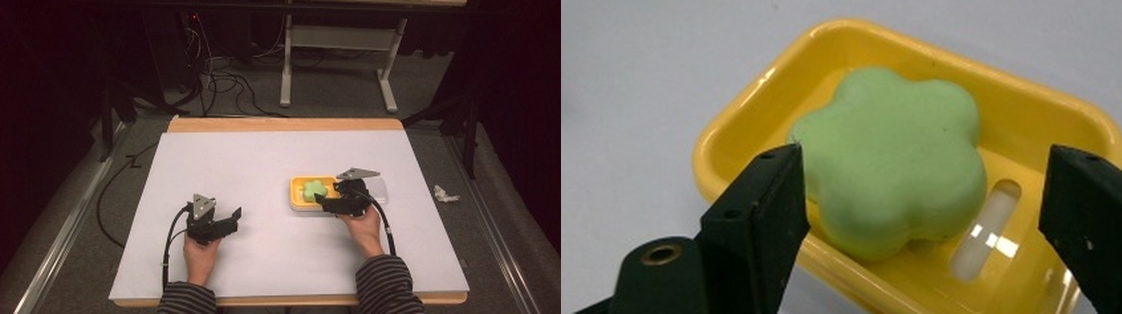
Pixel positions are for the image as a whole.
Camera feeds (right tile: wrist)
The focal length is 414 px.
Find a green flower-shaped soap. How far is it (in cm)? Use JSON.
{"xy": [895, 159], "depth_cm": 11.8}
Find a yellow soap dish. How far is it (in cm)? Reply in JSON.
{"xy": [1064, 112], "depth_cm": 13.6}
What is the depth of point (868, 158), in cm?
11.9
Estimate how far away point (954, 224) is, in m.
0.119
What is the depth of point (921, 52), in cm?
15.5
